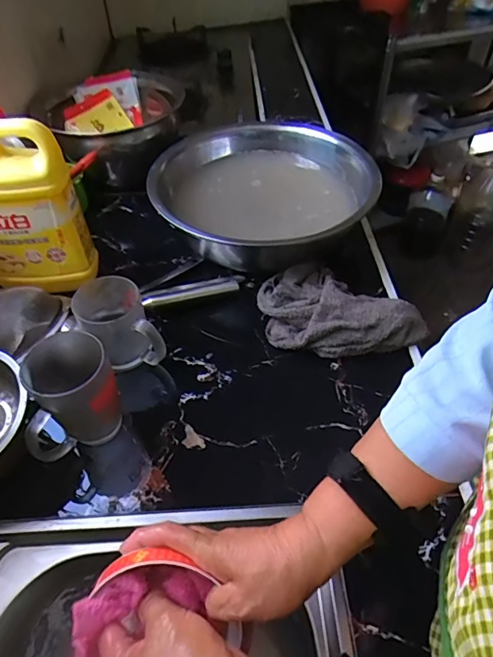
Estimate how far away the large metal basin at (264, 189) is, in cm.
74.3
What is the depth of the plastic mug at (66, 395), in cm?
48.4
